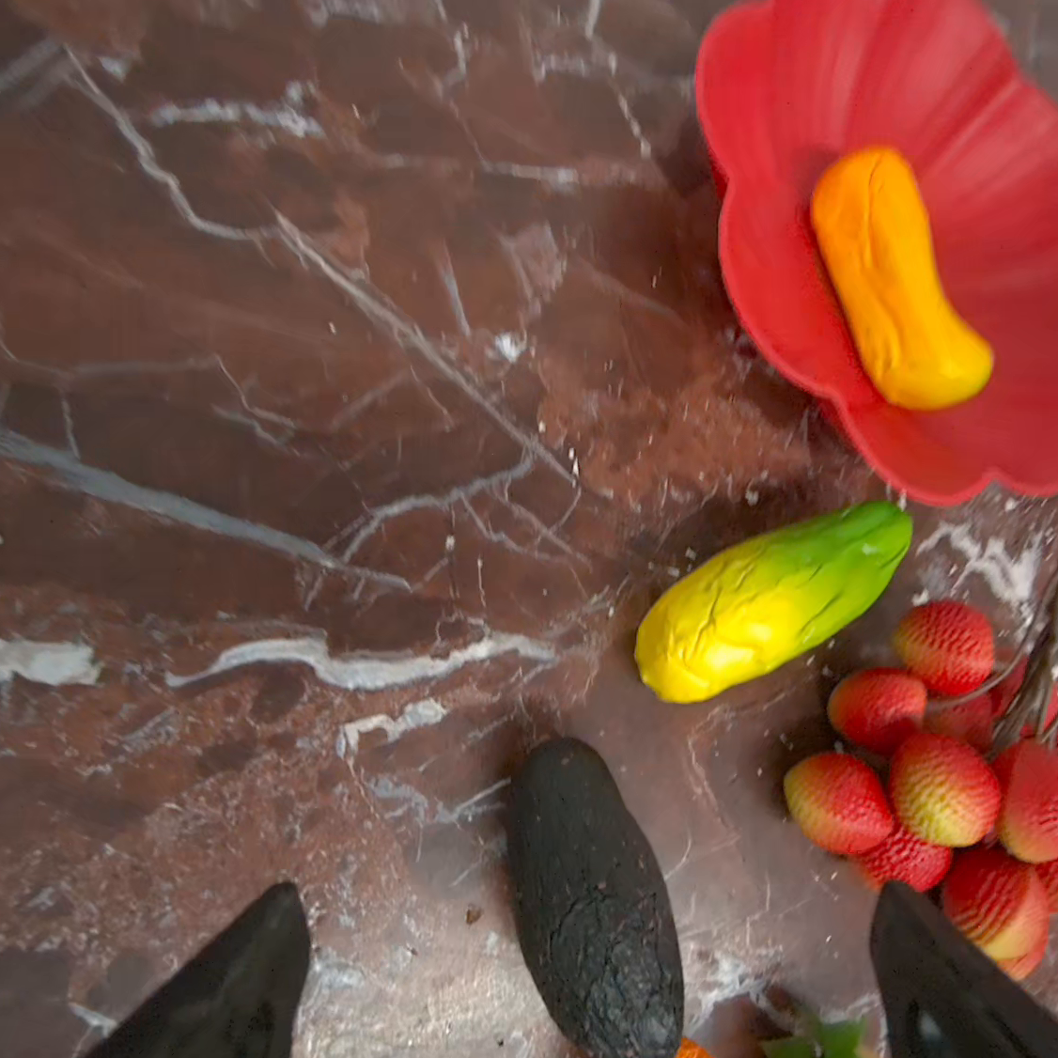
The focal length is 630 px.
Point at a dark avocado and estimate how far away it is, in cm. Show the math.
Pixel: (594, 910)
Edge pixels: (517, 927), (667, 894)
Size in the image = sqrt((667 - 517)^2 + (927 - 894)^2) = 154 px
Physical size ≈ 4.7 cm
Distance = focal length * physical size / size in the image = 630 * 4.7 / 154 = 19.2 cm
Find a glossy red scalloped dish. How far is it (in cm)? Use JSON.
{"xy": [826, 77], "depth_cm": 31.5}
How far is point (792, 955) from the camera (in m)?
0.26
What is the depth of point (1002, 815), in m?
0.24
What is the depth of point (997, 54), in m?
0.33
